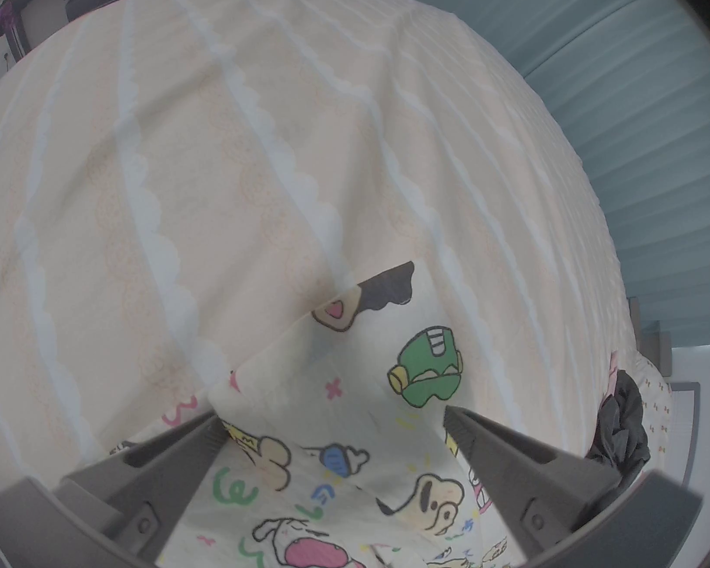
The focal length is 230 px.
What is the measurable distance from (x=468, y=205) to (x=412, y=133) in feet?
0.235

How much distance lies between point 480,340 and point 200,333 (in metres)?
0.169

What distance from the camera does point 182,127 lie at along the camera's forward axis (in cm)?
9.2

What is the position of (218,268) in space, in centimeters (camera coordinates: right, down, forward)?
(-6.1, -0.7, 9.0)

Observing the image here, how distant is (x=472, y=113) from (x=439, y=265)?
23.2cm

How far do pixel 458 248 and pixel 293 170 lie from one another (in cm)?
11.9

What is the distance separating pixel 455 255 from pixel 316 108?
0.136m

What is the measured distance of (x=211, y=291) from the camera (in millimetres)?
88

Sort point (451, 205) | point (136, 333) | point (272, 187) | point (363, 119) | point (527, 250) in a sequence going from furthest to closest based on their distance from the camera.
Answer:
point (527, 250) → point (451, 205) → point (363, 119) → point (272, 187) → point (136, 333)

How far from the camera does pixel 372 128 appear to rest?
0.450 ft

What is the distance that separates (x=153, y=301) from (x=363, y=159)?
13.5cm

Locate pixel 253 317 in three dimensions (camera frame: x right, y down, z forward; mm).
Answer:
(-44, 14, 91)

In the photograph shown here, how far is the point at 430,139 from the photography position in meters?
0.167

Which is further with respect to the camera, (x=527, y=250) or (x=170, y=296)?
(x=527, y=250)

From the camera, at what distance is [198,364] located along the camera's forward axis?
0.080 meters

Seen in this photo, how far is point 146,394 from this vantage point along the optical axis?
0.220ft

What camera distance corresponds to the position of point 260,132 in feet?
0.359

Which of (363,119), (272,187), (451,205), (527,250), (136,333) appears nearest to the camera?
(136,333)

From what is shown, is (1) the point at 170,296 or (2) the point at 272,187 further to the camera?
(2) the point at 272,187

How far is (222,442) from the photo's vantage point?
7.4 cm

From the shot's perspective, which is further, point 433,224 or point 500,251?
point 500,251

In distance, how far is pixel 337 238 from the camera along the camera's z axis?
111 millimetres

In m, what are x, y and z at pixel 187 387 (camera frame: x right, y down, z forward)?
(-0.072, 0.044, 0.076)
